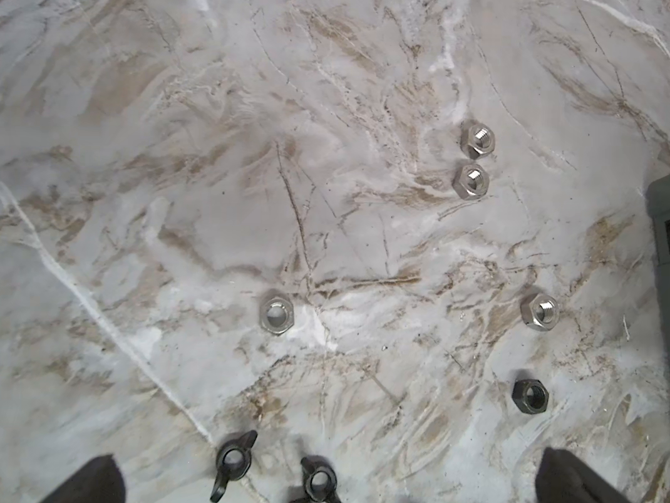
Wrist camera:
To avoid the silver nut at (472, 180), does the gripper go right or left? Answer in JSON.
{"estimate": "left"}
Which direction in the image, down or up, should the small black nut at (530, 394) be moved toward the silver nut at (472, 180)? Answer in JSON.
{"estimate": "up"}
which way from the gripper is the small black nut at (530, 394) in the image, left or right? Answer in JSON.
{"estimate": "right"}
